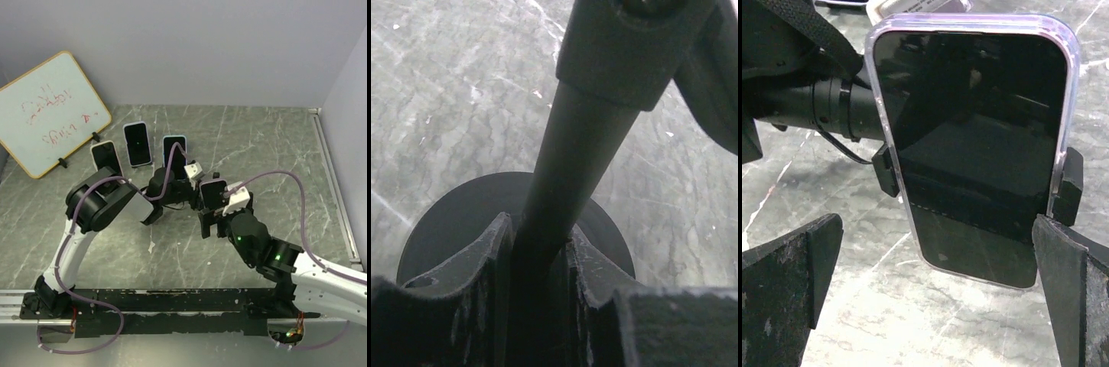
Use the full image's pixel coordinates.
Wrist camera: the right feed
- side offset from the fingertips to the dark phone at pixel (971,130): right 1.5 cm
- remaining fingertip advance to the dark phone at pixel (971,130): 2.3 cm
